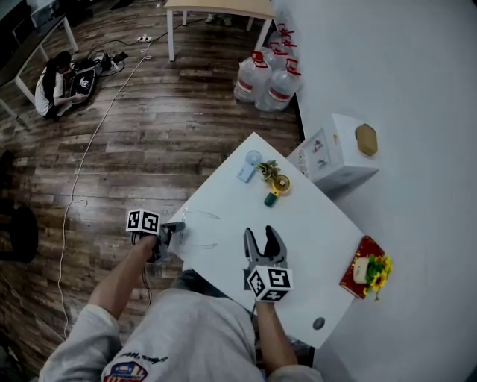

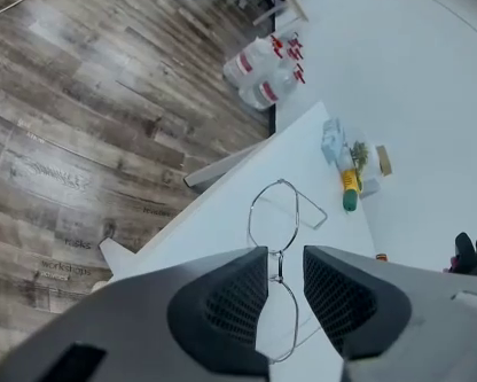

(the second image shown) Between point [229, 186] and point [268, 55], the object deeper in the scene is point [268, 55].
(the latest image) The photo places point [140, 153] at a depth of eighty-one centimetres.
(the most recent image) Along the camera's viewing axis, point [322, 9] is one hundred forty-four centimetres out.
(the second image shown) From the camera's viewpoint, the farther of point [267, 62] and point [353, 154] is point [267, 62].
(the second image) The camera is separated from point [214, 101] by one hundred sixteen centimetres.
